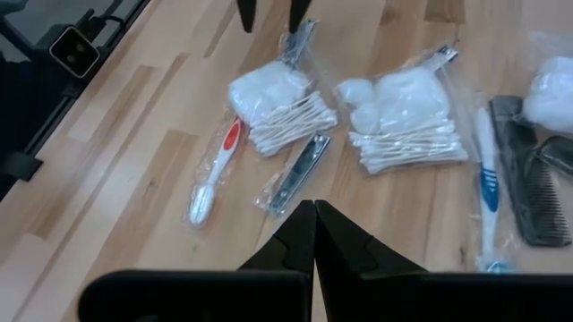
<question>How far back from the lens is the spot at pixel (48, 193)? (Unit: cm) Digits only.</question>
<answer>28.8</answer>
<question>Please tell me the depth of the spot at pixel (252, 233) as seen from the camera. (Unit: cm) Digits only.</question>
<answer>23.5</answer>
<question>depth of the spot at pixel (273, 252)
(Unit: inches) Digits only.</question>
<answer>2.6</answer>
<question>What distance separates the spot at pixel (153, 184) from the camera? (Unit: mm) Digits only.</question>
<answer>272</answer>
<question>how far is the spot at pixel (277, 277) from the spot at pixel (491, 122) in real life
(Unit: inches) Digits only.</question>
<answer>10.8</answer>
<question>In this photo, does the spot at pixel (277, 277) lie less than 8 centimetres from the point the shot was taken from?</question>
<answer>Yes</answer>
